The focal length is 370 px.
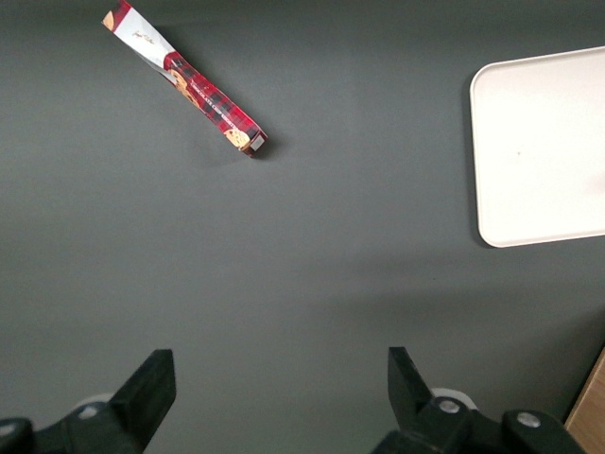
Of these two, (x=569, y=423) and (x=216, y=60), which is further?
(x=569, y=423)

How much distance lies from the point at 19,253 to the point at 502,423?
715 mm

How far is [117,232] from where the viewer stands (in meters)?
0.58

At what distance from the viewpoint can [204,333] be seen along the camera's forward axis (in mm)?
602

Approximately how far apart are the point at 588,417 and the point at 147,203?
2.503ft

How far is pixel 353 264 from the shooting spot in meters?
0.57

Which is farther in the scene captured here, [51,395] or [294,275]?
[51,395]

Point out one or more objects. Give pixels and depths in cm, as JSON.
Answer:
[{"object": "box", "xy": [183, 77], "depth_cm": 45.9}]

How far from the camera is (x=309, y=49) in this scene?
52.7 cm

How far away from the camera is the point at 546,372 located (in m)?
0.59

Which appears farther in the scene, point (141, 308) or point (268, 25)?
point (141, 308)

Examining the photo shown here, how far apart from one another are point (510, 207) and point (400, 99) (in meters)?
0.23

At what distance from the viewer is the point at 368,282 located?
1.898 feet

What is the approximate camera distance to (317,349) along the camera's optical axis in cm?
60.0

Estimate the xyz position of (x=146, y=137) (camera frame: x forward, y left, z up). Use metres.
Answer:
(0.556, 0.241, 0.144)

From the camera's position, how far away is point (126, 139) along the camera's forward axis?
557 millimetres

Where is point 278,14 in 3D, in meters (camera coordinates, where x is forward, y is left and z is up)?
(0.521, 0.038, 0.311)

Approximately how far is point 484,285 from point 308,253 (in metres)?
0.28
